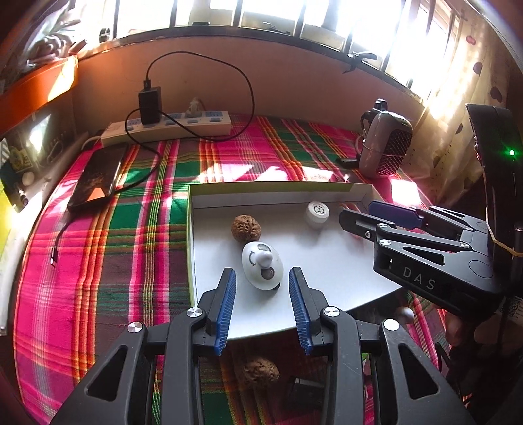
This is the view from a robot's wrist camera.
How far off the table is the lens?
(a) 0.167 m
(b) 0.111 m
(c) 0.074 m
(a)
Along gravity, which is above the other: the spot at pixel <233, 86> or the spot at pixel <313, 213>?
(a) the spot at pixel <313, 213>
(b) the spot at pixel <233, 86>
(b)
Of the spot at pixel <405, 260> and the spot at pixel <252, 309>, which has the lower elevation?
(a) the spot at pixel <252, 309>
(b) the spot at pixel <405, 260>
(a)
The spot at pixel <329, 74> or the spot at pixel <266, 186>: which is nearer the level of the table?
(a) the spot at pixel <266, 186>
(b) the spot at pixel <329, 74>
(a)
